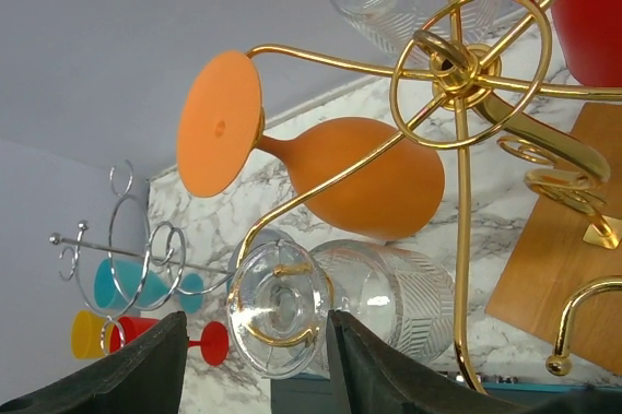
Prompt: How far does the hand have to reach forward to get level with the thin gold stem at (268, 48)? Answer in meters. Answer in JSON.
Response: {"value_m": 0.133}

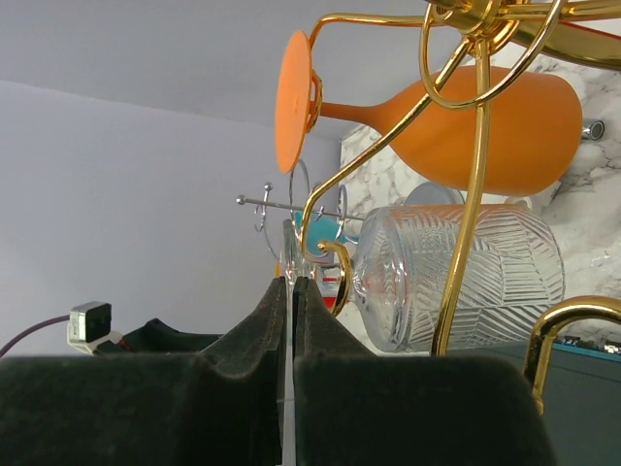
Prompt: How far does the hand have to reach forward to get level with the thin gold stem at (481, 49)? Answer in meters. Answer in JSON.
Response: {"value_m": 0.031}

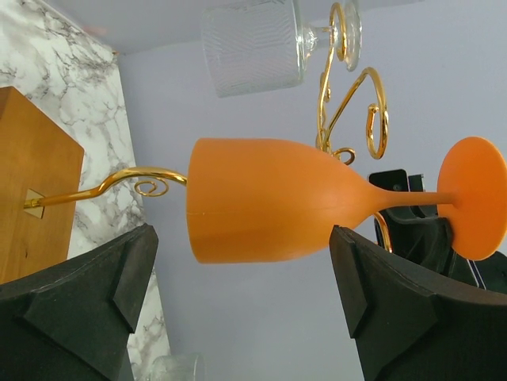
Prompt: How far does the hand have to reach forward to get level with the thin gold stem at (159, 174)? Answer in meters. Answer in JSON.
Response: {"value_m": 0.118}

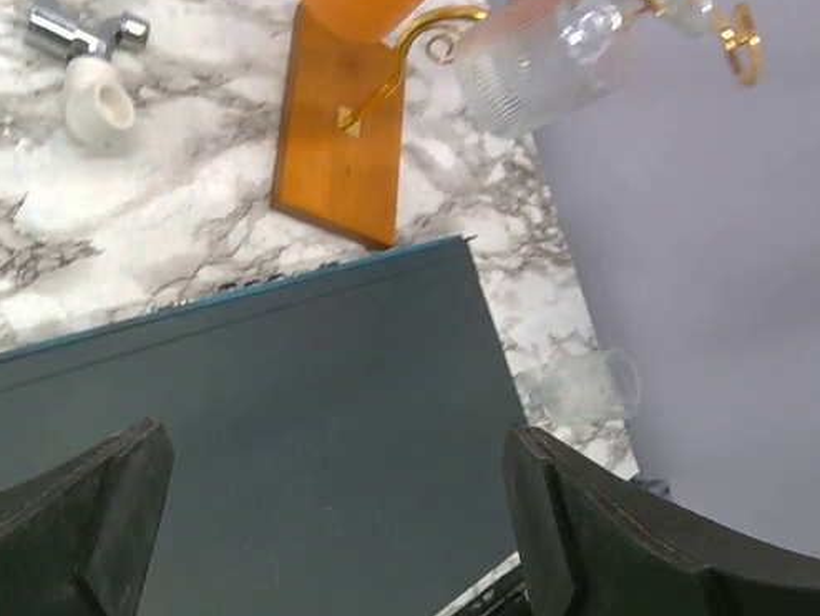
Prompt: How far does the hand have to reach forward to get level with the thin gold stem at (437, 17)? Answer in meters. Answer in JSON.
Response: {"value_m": 0.404}

